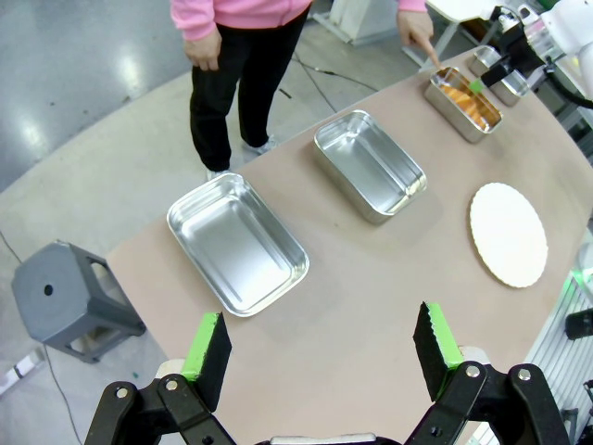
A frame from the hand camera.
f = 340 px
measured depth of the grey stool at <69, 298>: 0.802 m
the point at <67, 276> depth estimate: 0.824 m
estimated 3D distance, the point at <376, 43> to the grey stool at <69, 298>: 2.365 m
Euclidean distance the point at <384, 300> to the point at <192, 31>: 0.639 m
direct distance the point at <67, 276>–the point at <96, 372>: 0.528 m
